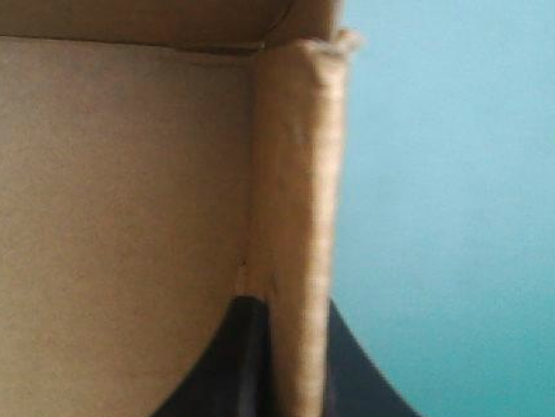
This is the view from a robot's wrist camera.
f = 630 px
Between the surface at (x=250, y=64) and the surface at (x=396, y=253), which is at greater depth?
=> surface at (x=396, y=253)
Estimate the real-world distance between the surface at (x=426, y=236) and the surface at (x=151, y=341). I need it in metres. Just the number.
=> 0.092
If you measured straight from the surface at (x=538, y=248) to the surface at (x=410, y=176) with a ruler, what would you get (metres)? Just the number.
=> 0.053
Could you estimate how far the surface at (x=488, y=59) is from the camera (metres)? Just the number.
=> 0.201
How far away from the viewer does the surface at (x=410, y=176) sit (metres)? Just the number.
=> 0.202
